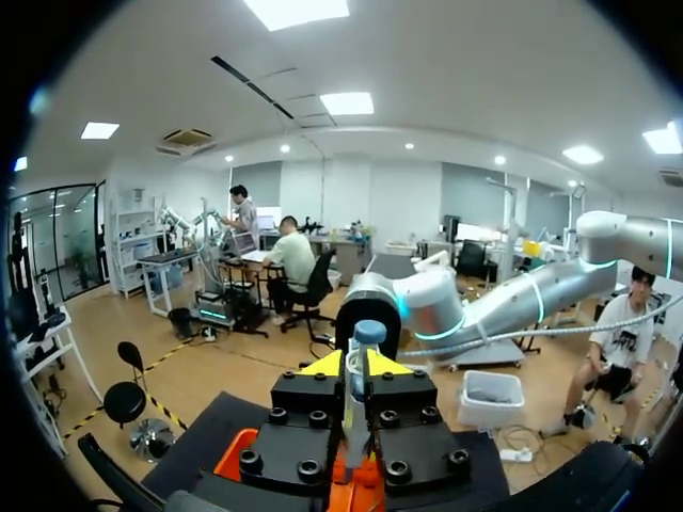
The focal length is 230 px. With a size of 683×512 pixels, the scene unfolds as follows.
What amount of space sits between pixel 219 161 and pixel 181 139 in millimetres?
1791

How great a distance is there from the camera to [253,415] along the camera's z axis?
1.368 feet

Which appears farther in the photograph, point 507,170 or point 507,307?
point 507,170

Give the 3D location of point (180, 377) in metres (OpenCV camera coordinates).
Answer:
(-1.402, 0.908, 1.294)

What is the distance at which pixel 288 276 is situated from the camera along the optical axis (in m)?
2.150

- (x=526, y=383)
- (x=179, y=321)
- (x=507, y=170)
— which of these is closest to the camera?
(x=526, y=383)

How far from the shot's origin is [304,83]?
69.56 inches

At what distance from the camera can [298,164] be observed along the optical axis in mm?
4876

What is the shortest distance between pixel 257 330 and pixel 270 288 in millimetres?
483

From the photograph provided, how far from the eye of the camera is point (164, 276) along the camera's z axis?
2.012m

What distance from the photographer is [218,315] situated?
2080mm

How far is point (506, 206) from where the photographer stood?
170.72 inches

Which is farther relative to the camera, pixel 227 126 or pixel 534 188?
pixel 534 188

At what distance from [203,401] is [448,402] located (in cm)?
175.7

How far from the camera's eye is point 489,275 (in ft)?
13.155

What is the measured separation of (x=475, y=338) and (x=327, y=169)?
510.3cm

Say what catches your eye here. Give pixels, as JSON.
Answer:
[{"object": "blue cap", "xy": [368, 334]}]

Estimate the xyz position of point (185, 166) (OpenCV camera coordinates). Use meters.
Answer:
(-3.806, -2.272, 3.758)
